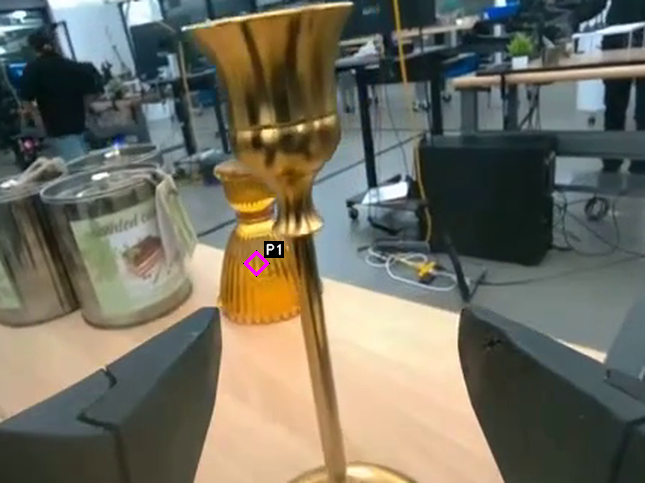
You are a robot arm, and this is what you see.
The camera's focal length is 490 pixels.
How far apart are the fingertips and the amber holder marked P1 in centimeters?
Approx. 19.6 cm
